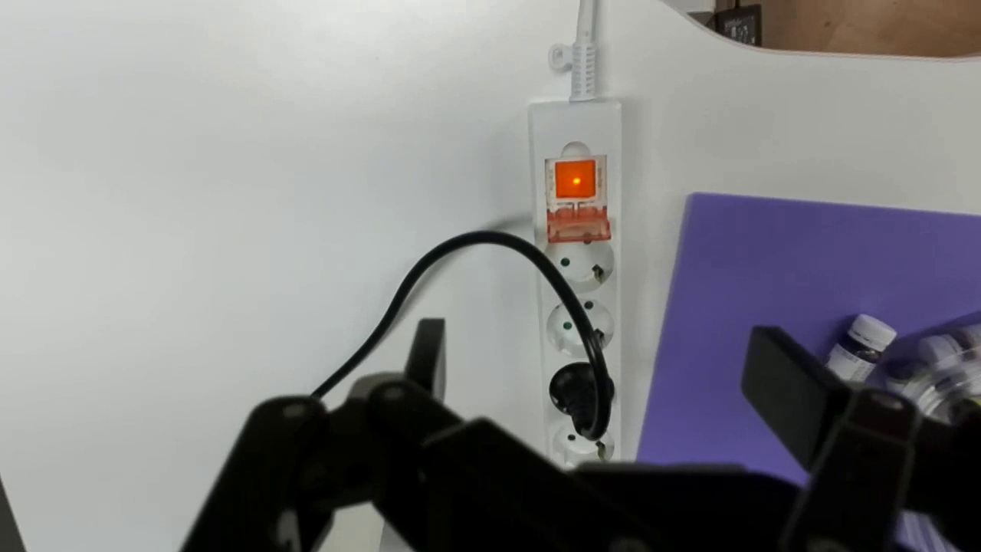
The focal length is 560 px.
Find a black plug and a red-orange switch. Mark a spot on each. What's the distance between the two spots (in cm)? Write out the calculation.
Black plug: pixel (573, 382), depth: about 33.2 cm
Red-orange switch: pixel (573, 171), depth: about 30.3 cm
Gap across the image: about 11.9 cm
Depth gap = 33.2 - 30.3 = 2.9 cm
Straight-line distance = sqrt(gap across the image^2 + depth gap^2) = sqrt(11.9^2 + 2.9^2) = 12.2 cm
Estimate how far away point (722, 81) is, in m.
0.316
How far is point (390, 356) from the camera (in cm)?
39.3
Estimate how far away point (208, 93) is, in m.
0.341
